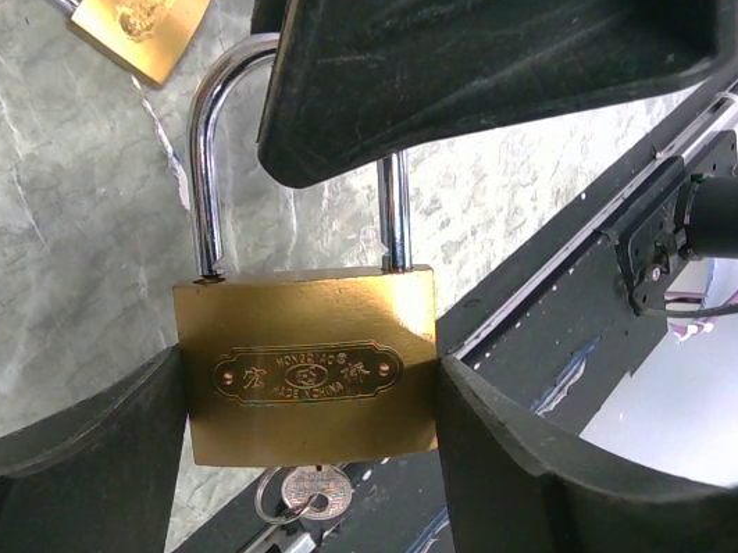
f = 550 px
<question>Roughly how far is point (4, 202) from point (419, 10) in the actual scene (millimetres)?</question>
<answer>141 mm.</answer>
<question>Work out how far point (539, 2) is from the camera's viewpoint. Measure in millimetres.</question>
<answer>83 mm.</answer>
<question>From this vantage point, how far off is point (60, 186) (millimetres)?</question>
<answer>169 mm.</answer>
